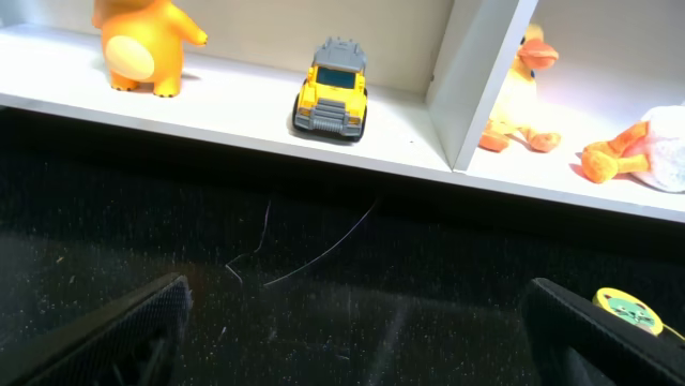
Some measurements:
Query: Measured side to side, is the yellow toy truck larger than 80 millimetres?
Result: no
